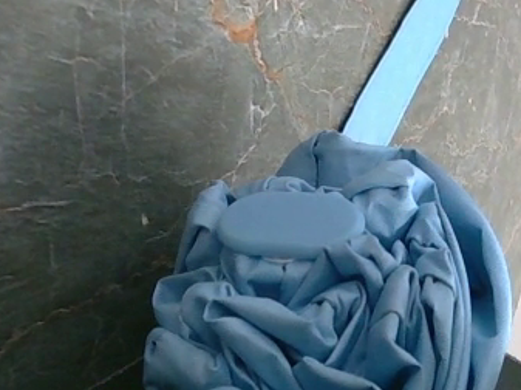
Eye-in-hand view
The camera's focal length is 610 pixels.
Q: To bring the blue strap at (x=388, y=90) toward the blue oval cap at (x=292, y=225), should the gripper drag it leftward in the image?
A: yes
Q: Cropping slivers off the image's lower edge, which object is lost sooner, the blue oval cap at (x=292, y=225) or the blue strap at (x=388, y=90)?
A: the blue oval cap
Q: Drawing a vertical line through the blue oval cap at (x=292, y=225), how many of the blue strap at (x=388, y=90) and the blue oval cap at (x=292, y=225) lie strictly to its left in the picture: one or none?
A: none
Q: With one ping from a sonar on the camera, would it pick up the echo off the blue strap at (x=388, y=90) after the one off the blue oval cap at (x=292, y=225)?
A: yes
